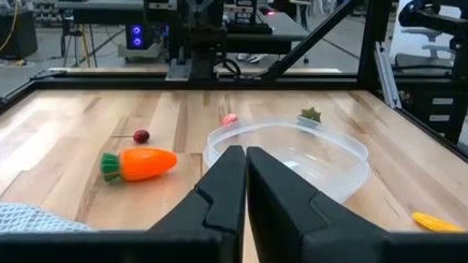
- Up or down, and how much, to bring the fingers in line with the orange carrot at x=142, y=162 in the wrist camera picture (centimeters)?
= down 16.5
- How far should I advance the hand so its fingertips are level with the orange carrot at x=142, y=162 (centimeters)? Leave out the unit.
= 28.1
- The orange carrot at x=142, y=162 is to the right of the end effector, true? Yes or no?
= No.
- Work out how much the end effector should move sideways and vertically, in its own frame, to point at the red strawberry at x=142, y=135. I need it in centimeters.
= left 12.2, down 18.1
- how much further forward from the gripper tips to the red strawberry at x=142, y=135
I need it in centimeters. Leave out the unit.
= 38.9
